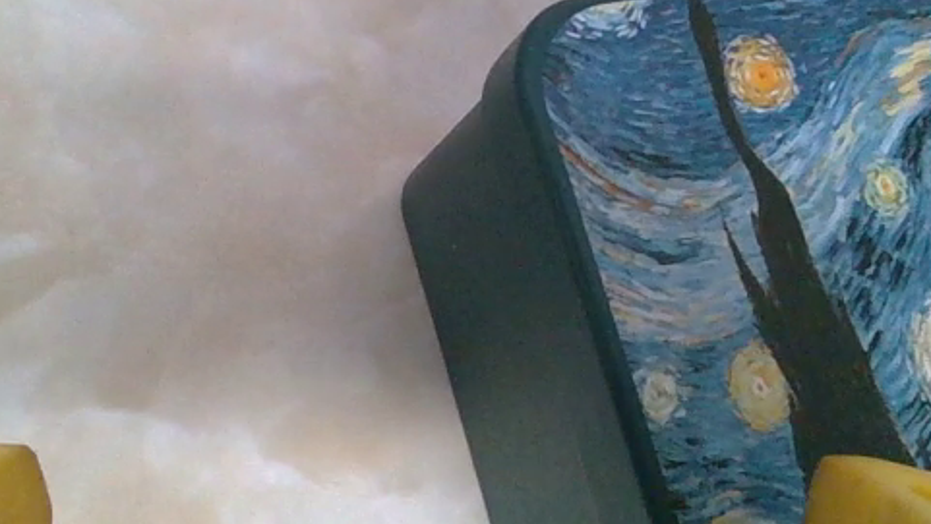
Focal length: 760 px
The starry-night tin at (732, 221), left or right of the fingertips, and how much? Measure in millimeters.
44 millimeters to the right.
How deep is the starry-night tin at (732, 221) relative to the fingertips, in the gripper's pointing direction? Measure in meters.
0.028 meters.
